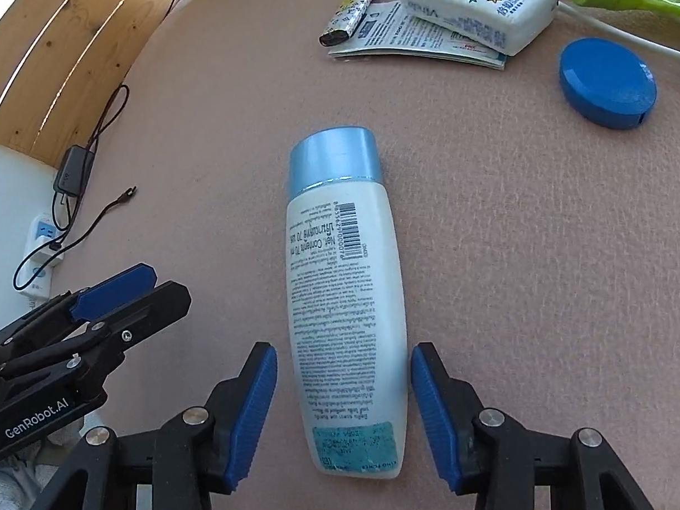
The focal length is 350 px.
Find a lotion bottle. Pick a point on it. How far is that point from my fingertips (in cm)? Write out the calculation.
Where the fingertips would meet: pixel (345, 357), depth ≈ 12.9 cm
Lotion bottle: pixel (346, 305), depth ≈ 12.0 cm
Forward = object depth - fingertip depth = 12.0 - 12.9 = -0.9 cm
Right of the fingertips ≈ 0.1 cm
Down from the fingertips ≈ -2.2 cm
Distance = sqrt(forward^2 + right^2 + down^2) = sqrt((-0.9)^2 + 0.1^2 + (-2.2)^2) = 2.4 cm
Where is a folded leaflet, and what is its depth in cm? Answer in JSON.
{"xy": [419, 40], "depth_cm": 15.6}
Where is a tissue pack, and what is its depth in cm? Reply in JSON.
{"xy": [480, 1], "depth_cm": 11.6}
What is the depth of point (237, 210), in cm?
19.6
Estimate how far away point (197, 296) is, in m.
0.196
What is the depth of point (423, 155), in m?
0.149
